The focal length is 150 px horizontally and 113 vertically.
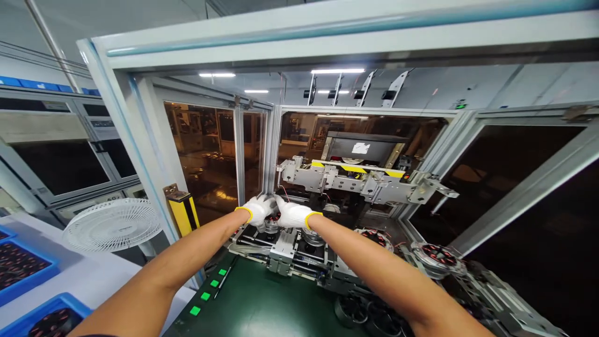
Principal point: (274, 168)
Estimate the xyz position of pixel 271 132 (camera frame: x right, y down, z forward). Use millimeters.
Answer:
(-18, -309, 953)

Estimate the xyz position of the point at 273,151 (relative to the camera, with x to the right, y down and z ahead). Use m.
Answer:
(-0.012, -0.158, 1.041)

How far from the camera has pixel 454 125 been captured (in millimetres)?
698

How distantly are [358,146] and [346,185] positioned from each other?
0.668 feet

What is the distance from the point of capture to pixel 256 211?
415 mm

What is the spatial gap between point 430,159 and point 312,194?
736mm

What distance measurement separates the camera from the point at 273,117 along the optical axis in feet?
2.948

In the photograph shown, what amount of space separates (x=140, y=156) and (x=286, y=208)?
35.0 centimetres

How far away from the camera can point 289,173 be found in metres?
0.618

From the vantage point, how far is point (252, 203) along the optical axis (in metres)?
0.456

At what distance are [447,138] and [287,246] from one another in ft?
3.344

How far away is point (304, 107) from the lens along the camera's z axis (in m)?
0.904

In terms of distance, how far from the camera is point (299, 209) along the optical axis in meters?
0.395

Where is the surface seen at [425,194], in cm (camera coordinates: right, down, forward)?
(51.6, 11.9, 50.0)

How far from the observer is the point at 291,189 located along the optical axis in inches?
40.47

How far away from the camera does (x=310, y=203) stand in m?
0.715
